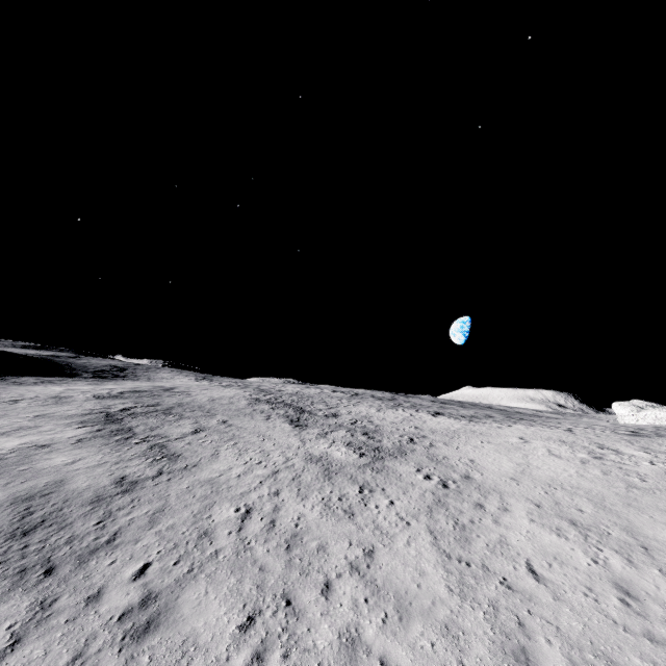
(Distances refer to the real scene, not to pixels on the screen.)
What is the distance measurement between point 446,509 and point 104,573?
11494 mm

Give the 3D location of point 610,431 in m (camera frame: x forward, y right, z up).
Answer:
(28.27, 23.54, -8.35)

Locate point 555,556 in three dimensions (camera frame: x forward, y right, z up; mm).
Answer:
(10070, 6719, -6750)

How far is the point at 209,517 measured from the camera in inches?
482

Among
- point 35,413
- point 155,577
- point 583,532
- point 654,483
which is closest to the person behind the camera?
point 155,577

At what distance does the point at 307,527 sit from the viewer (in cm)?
1179

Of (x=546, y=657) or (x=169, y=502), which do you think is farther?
(x=169, y=502)

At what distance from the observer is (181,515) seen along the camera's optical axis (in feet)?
40.4

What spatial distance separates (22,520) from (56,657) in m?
6.86

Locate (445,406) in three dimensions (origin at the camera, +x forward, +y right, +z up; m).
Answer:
(62.19, 21.09, -13.70)

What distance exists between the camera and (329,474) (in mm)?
16781

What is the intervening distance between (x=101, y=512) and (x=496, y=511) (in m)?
14.9

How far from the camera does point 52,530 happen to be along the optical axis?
11.0 metres

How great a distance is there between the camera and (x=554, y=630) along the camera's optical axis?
7.52 m

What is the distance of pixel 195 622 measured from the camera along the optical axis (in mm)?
7707

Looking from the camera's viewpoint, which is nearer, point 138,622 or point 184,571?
point 138,622

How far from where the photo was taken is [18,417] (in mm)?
23516

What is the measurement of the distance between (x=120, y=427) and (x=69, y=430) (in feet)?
9.29

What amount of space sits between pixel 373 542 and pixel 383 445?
1171cm

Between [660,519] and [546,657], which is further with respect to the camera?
[660,519]

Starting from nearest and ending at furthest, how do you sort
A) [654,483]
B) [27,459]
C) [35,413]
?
[654,483], [27,459], [35,413]

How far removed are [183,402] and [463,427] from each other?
2857 centimetres

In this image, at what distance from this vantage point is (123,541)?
1062 centimetres
